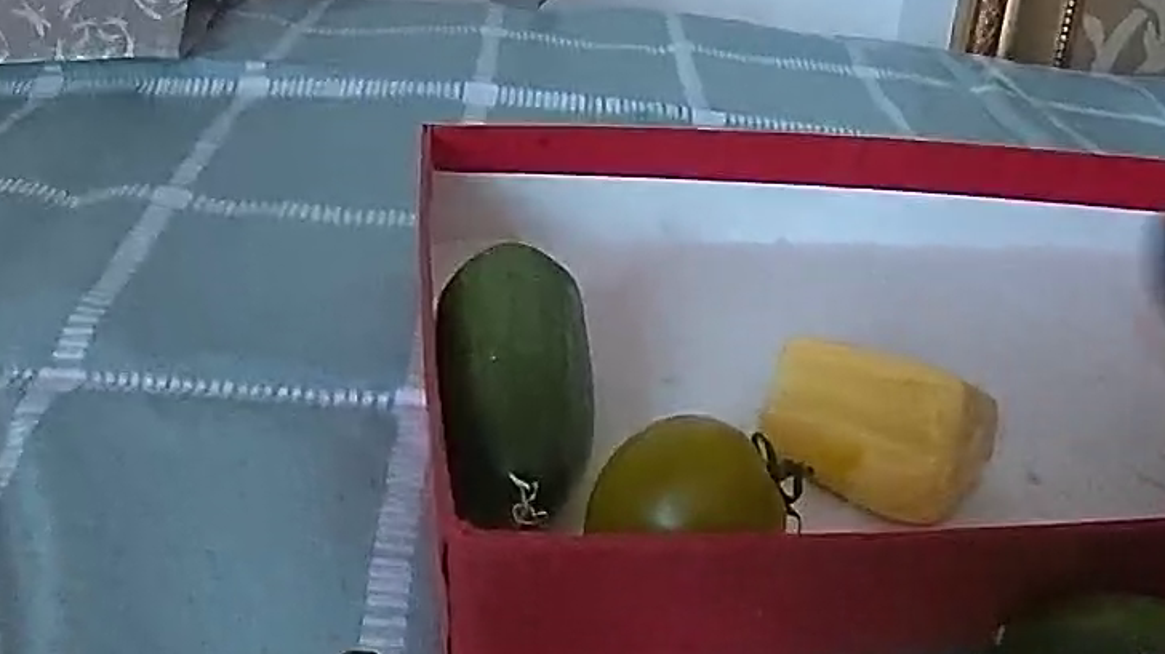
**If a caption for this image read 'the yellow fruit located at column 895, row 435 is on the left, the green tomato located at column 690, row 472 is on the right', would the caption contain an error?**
Yes

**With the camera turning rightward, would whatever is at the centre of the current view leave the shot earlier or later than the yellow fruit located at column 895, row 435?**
Earlier

